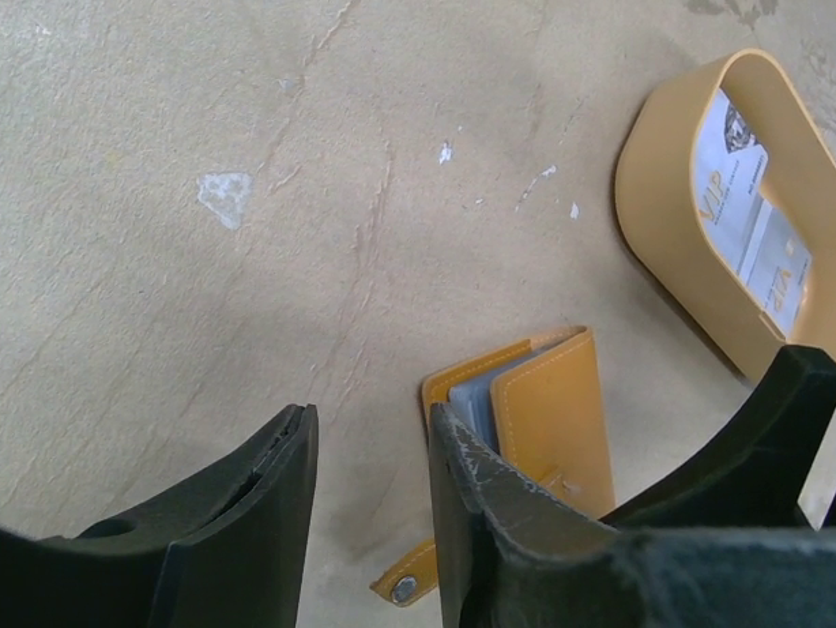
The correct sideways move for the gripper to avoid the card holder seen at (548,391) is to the left.
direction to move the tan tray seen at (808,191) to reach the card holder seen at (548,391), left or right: left
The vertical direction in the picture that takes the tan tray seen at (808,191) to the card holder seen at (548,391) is down.
